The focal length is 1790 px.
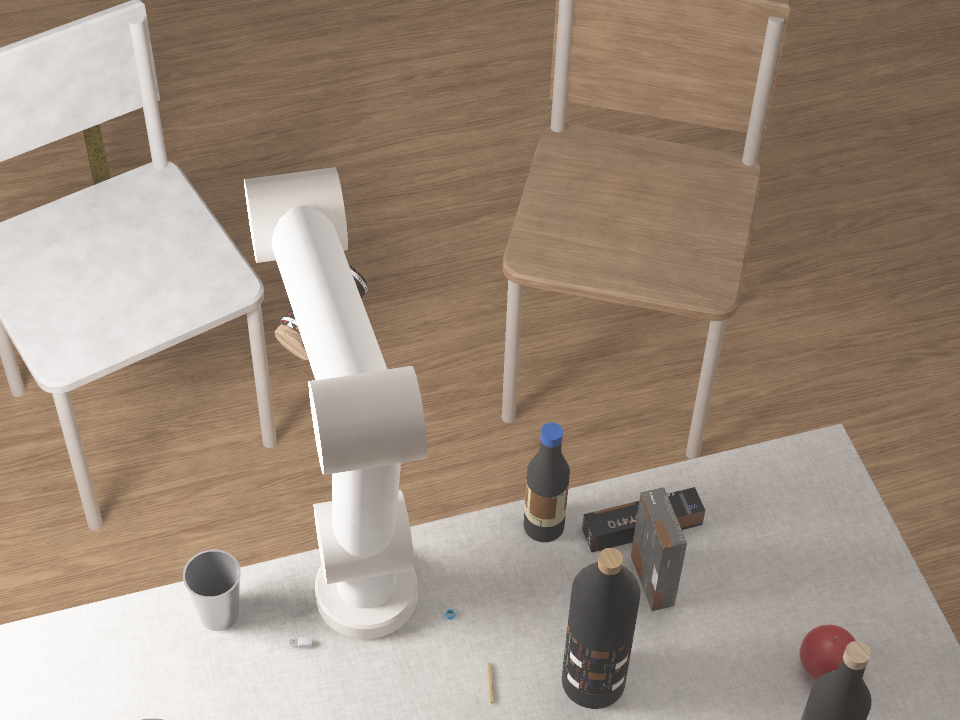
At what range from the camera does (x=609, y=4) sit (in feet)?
10.692

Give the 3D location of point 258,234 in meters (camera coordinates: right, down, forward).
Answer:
(-0.281, -0.159, 2.267)

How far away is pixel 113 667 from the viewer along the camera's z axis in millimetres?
2458

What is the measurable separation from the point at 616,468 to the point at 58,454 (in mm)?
1114

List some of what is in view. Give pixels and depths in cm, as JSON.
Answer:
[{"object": "bottle", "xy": [547, 487], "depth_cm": 249.2}]

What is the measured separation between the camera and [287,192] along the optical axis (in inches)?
89.57

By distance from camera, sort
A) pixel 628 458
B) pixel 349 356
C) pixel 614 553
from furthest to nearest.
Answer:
pixel 628 458 → pixel 614 553 → pixel 349 356

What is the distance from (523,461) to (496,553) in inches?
39.37

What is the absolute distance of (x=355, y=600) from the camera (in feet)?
8.106

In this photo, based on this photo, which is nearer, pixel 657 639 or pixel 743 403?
pixel 657 639

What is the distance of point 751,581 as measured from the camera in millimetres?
2565

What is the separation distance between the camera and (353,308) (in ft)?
7.009

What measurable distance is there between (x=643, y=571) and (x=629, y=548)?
7.1 centimetres

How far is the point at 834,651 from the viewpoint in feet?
7.917

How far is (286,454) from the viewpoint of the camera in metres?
3.581

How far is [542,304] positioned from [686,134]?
63.2 centimetres

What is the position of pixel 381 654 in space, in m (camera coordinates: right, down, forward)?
(-0.136, 0.408, 2.479)

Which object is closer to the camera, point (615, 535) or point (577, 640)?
point (577, 640)
